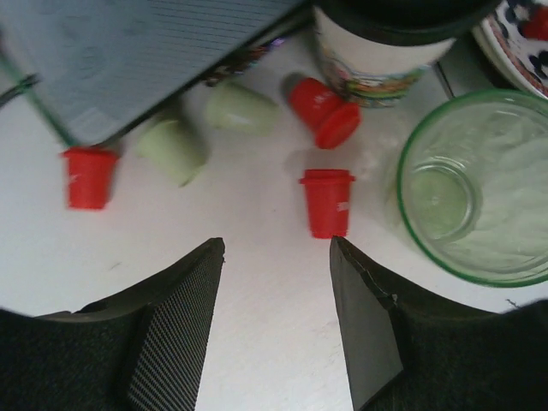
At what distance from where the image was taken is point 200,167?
0.23 meters

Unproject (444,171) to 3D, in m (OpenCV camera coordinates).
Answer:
(0.110, -0.024, 0.219)

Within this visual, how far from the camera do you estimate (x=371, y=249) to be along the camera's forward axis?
9.06 inches

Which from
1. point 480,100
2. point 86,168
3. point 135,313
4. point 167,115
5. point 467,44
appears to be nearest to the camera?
point 135,313

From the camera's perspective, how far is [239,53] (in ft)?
0.69

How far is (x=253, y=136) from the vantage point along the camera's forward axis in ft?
0.80

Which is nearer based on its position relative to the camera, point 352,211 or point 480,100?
point 480,100

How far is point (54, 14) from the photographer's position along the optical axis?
21.4 centimetres

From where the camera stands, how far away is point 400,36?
13.0 cm

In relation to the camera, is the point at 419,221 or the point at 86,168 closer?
the point at 419,221

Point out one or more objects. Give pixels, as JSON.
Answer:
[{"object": "glass bowl", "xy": [505, 171]}]

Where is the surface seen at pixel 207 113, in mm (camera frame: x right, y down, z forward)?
(-45, -62, 222)

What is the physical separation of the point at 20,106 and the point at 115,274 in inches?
6.16

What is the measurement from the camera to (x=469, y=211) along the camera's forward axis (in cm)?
21.3

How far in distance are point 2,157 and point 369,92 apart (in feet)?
0.93

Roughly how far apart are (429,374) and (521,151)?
0.15 meters

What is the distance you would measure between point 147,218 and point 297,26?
0.18 meters

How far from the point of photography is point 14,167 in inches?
10.34
